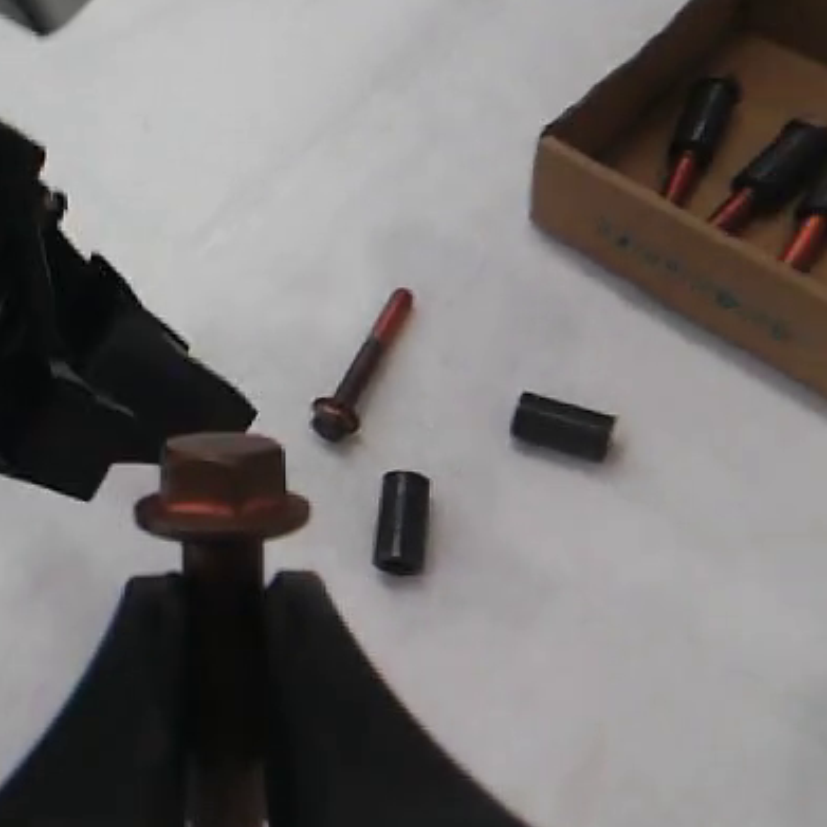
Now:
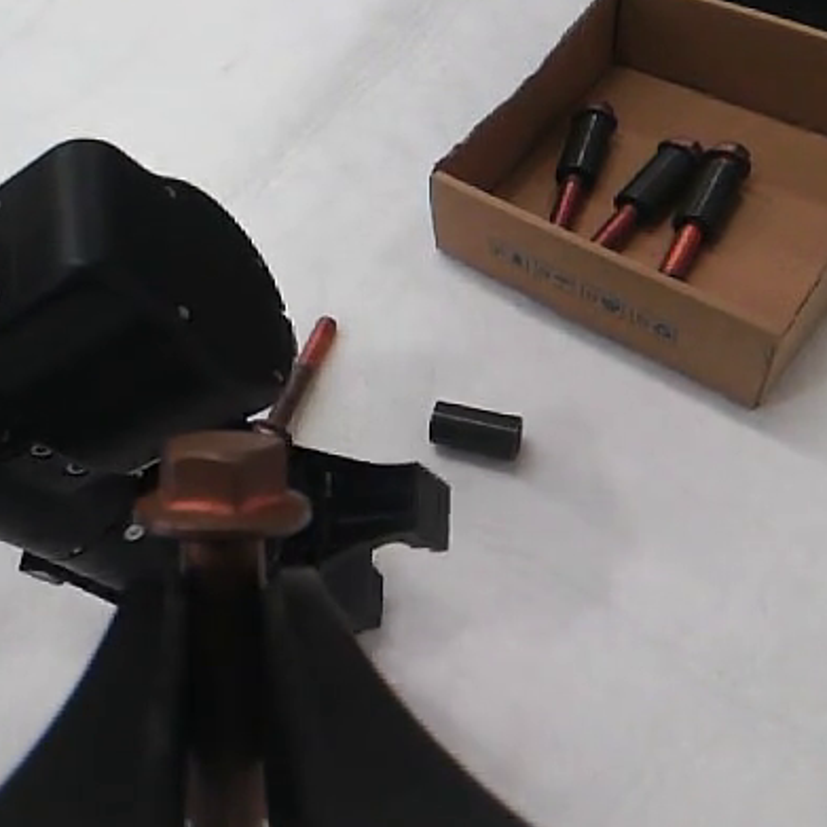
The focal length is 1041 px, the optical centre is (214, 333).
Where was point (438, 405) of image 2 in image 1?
[525, 396]
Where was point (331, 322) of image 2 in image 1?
[407, 295]
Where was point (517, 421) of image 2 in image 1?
[609, 421]
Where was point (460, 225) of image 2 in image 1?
[562, 197]
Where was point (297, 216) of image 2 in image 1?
[375, 174]
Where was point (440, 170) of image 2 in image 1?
[550, 134]
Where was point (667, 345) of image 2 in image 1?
[784, 350]
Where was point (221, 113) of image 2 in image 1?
[297, 53]
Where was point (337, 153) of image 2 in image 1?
[423, 106]
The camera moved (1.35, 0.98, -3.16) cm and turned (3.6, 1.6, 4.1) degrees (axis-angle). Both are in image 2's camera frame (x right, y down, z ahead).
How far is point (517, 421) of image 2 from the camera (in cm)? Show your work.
Match in image 1: (609, 421)
Lens distortion: small
Without the rotation = (609, 421) rotated by (-3.6, -1.6, -4.1) degrees = (586, 459)
Disparity in x = 586 - 517 = 69 px
Pixels from centre = 586 - 214 = 372 px
Depth = (focal length × move right - pixels from centre × move ahead) / disparity = (1041 × 1.35 - 372 × (-3.16)) / 69 = (1405.35 - (-1175.52)) / 69 = 2580.87 / 69 = 37.4 cm
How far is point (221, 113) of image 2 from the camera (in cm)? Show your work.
Match in image 1: (297, 53)
Lens distortion: small
Without the rotation = (297, 53) rotated by (-3.6, -1.6, -4.1) degrees = (249, 118)
Disparity in x = 249 - 221 = 28 px
Pixels from centre = 249 - 214 = 35 px
Depth = (focal length × move right - pixels from centre × move ahead) / disparity = (1041 × 1.35 - 35 × (-3.16)) / 28 = (1405.35 - (-110.6)) / 28 = 1515.95 / 28 = 54.1 cm
